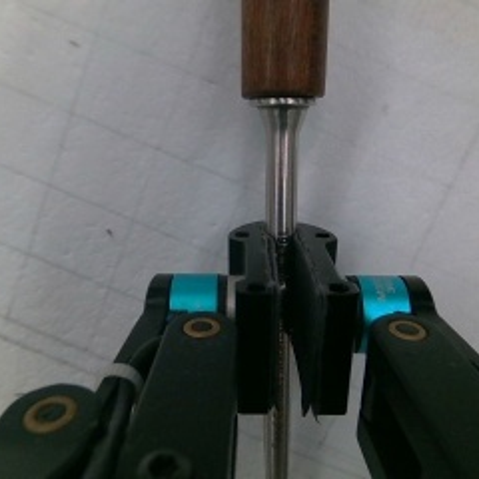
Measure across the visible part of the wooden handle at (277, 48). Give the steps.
Physical span ~ 1.5 cm
Edges: (242, 48), (326, 48)
Span in the image = 326 - 242 = 84 px
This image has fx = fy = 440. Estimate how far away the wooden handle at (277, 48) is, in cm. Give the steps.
Distance from the camera = focal length * physical span / span in the image = 440 * 1.5 / 84 = 7.9 cm
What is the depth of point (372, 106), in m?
0.107
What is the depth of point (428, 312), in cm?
7.5
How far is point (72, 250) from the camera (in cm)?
11.7
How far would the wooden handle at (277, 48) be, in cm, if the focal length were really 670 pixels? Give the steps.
Distance from the camera = focal length * physical span / span in the image = 670 * 1.5 / 84 = 12.0 cm
